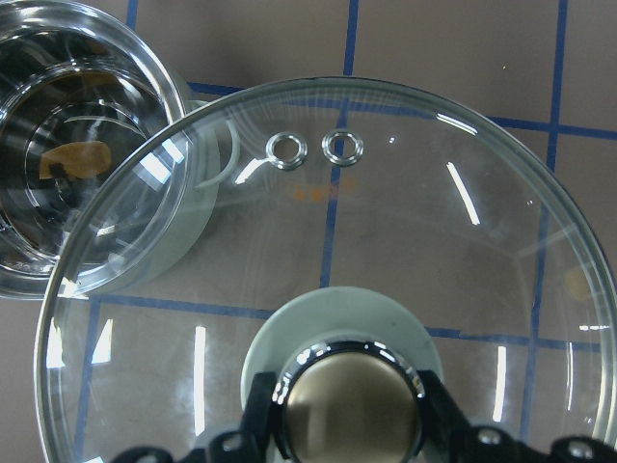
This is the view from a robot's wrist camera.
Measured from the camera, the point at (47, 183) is 440mm away.
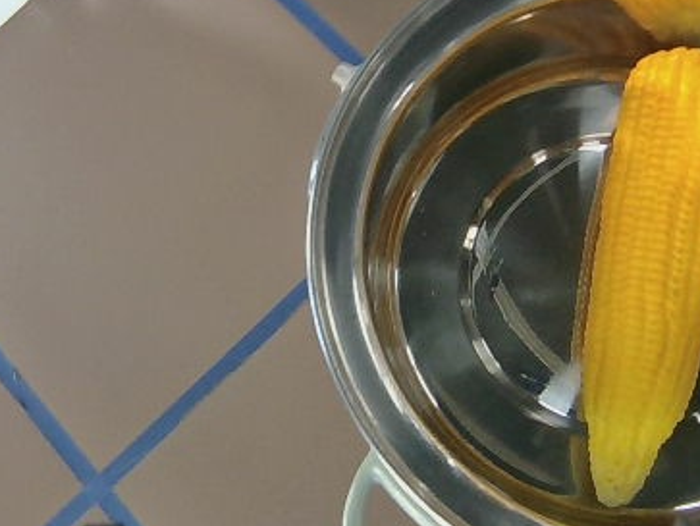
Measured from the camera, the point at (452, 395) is 384mm away.
